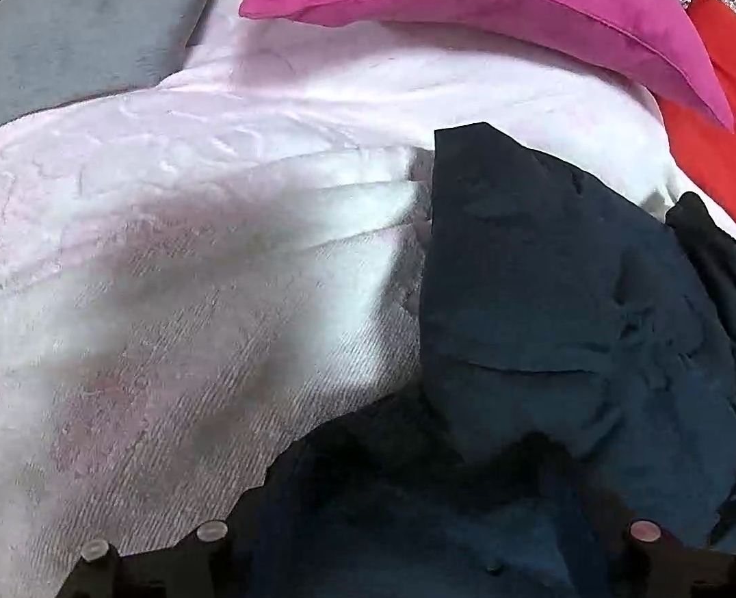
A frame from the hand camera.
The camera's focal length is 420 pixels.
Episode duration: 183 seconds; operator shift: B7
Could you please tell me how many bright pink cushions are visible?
There is one bright pink cushion visible.

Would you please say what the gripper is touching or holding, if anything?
The gripper appears to be at the dark navy fabric, though it isn't clear whether it is gripping it.

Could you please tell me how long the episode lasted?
The episode lasted 183 seconds.

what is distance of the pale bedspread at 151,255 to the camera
roughly 0.16 meters

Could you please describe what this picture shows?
A dark navy piece of fabric lies crumpled on a pale, pinkish-white blanket, with pink, red and grey items along the top and dark gripper parts at the bottom edge.

